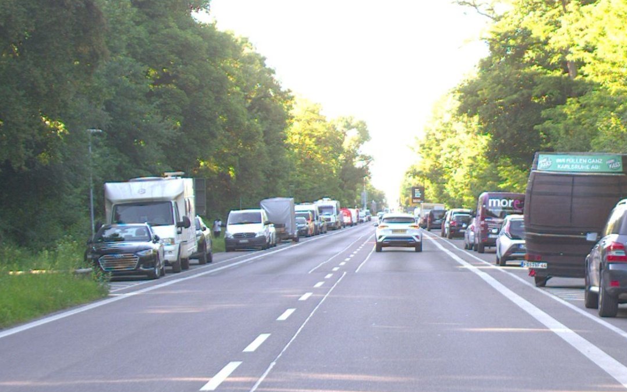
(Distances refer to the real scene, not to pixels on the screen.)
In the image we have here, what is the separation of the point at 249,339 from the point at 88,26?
2844cm

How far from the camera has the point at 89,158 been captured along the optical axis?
72698 mm

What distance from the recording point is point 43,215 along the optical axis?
74.0 m

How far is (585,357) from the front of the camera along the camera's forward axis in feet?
66.5

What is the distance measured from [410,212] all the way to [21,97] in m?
29.8

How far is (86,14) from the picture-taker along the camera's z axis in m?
50.5

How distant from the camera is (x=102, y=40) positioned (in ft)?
175

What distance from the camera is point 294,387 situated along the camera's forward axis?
55.6ft

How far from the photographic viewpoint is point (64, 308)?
104ft

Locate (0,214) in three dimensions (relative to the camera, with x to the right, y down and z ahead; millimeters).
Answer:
(-9961, 585, 64131)

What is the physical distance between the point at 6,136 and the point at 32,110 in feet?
3.65

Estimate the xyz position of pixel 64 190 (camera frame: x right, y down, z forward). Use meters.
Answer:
(-9.42, -0.22, 76.07)

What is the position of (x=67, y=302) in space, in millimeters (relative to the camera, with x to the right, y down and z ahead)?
(-3961, 1706, 32302)

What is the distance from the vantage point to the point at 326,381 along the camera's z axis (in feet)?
58.0

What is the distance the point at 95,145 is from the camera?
74.0m
